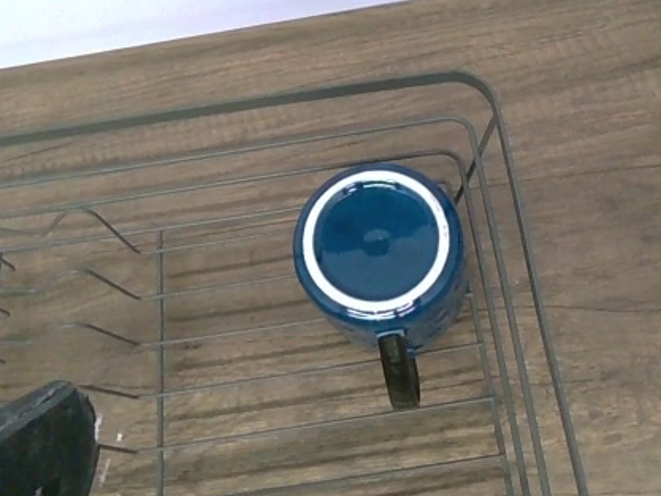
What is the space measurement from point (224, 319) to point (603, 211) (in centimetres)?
25.6

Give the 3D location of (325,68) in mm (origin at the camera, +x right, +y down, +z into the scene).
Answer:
(-4, -135, 457)

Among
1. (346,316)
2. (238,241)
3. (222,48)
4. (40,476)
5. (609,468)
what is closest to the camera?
(40,476)

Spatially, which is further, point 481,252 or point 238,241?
point 238,241

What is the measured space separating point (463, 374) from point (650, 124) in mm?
216

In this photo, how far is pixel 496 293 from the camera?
387 millimetres

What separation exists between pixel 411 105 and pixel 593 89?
0.130m

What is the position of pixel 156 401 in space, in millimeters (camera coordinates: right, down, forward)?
(-107, 94, 397)

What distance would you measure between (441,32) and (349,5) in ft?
0.248

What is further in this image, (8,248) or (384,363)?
(8,248)

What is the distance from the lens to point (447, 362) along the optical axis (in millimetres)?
378

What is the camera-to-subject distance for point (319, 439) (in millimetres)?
376

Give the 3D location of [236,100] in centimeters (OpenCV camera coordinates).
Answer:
(-6.6, -10.5, 43.9)

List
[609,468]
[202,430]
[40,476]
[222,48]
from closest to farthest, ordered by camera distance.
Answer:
[40,476], [609,468], [202,430], [222,48]

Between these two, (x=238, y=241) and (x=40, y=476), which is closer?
(x=40, y=476)

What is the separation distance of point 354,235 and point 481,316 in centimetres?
12.9

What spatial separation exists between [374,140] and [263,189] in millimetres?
85

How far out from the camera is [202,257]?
16.66 inches

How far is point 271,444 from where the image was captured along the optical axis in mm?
379

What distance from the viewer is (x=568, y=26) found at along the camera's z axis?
44.0cm

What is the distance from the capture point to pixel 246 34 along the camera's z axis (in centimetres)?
47.9

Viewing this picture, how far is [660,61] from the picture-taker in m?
0.420

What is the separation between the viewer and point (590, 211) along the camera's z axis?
1.291ft
